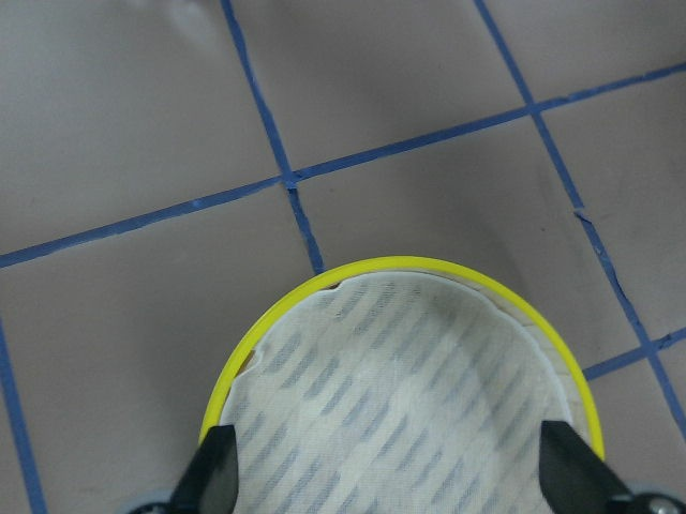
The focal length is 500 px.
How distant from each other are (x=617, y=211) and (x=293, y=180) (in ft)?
0.962

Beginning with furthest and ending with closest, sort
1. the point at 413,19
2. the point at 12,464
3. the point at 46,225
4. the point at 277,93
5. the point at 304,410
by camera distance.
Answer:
the point at 413,19, the point at 277,93, the point at 46,225, the point at 12,464, the point at 304,410

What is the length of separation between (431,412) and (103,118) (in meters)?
0.347

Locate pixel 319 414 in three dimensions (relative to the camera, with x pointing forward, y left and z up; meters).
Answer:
(0.296, 0.015, -0.093)

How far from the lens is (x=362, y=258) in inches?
16.19

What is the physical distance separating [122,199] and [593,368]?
0.408m

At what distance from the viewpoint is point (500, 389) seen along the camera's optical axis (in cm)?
30.9

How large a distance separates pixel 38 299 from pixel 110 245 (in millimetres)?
65

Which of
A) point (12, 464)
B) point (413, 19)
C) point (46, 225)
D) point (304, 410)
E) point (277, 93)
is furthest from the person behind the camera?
point (413, 19)

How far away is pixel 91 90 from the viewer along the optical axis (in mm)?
417

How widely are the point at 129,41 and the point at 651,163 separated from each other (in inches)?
19.19

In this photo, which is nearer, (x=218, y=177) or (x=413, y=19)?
(x=218, y=177)

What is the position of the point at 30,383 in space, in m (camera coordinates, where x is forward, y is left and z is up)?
(0.360, 0.229, -0.091)

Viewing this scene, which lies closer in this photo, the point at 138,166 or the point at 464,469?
the point at 464,469

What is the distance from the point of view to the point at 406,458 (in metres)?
0.298

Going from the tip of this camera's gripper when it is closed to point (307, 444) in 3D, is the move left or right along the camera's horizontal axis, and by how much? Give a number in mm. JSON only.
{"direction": "left", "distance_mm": 35}

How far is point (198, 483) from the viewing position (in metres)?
0.115

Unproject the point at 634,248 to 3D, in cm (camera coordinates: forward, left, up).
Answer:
(44.3, -25.7, 0.9)

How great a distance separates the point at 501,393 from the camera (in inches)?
12.14

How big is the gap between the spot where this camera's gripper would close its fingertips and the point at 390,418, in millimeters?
147

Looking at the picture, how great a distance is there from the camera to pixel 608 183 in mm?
456

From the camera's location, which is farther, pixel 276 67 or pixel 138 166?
pixel 276 67

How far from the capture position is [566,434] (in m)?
0.135

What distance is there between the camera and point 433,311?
12.24 inches

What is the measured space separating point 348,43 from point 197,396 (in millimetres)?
334

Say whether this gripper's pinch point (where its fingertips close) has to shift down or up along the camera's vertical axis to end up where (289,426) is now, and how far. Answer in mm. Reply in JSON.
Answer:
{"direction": "down", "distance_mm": 41}

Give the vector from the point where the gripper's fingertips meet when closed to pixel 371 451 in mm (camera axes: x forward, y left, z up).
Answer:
(136, -3, -57)
